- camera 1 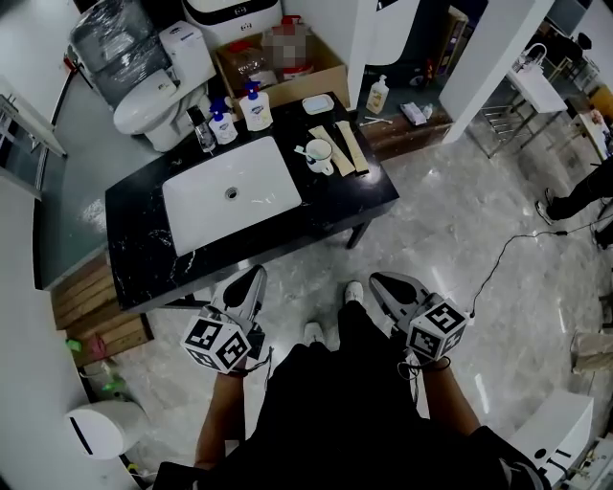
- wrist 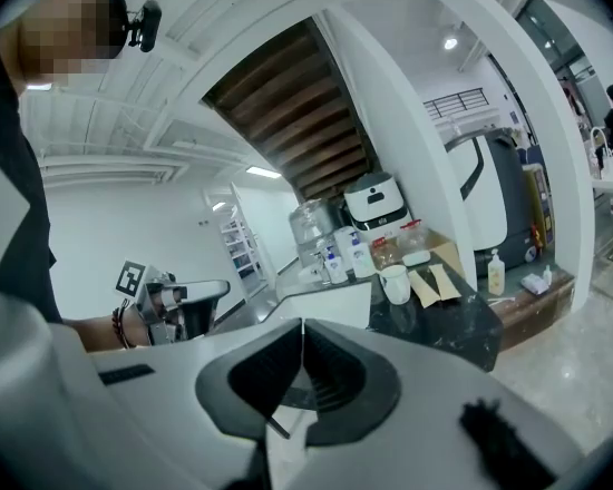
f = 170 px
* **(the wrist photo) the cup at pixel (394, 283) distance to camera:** 1.3 ft
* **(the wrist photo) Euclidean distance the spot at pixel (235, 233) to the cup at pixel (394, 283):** 18.7 ft
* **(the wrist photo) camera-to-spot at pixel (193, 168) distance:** 7.8 ft
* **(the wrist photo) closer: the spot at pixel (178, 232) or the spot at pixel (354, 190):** the spot at pixel (354, 190)
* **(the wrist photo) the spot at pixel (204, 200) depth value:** 8.3 ft
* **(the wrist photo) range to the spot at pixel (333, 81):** 4.2 ft
